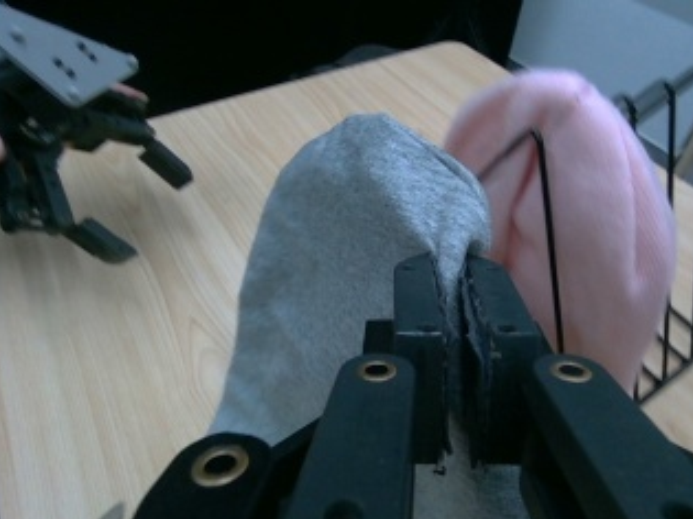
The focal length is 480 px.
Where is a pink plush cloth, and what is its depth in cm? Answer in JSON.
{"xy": [612, 214], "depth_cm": 20.0}
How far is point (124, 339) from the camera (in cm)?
33.1
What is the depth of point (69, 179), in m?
0.440
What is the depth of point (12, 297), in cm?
34.9
